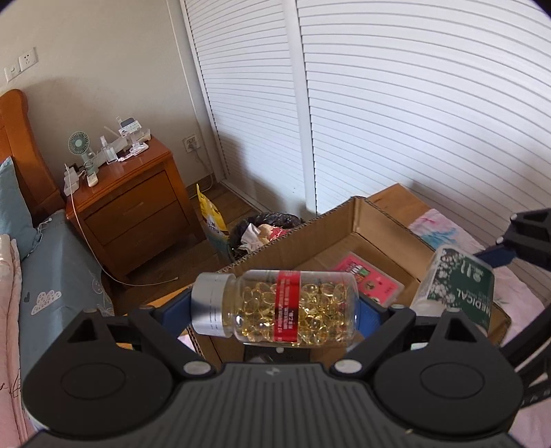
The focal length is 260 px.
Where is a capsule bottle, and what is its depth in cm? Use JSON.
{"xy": [286, 307], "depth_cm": 12.3}
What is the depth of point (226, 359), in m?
0.25
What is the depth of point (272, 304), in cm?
12.4
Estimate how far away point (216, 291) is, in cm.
13.1
